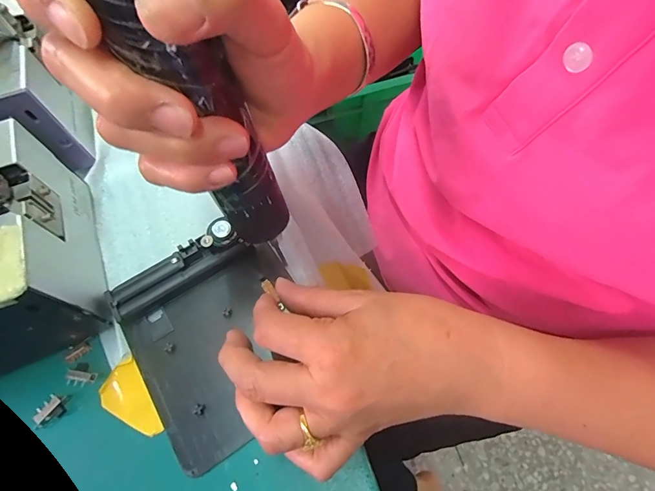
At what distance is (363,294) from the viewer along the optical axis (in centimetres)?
21.2

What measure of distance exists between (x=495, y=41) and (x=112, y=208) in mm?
284

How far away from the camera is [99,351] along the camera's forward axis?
0.24m

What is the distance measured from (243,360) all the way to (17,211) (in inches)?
5.82

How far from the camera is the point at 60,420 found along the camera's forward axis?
22.6cm

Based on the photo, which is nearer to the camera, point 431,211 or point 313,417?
point 313,417

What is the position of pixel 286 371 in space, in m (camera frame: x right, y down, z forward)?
(-0.021, 0.065, 0.190)

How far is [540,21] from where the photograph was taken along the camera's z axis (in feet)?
0.53

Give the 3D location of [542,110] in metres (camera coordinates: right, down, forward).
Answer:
(0.099, -0.062, 0.171)

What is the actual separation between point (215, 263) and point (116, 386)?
96 millimetres

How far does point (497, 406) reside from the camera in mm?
185

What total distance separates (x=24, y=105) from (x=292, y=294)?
0.21 meters

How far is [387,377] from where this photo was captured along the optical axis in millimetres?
177

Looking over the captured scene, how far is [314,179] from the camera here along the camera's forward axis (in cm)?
29.9

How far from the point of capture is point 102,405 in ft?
0.75

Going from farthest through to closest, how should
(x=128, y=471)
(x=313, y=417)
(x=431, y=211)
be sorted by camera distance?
1. (x=431, y=211)
2. (x=128, y=471)
3. (x=313, y=417)

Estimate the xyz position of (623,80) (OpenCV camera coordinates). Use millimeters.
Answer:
(114, -64, 142)

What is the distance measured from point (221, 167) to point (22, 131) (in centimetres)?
17.3

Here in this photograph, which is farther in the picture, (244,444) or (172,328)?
(172,328)

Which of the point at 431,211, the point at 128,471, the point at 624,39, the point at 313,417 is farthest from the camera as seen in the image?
the point at 431,211

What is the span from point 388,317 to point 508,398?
71 mm

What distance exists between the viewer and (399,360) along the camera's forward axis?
17.8cm

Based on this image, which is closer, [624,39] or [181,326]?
[624,39]
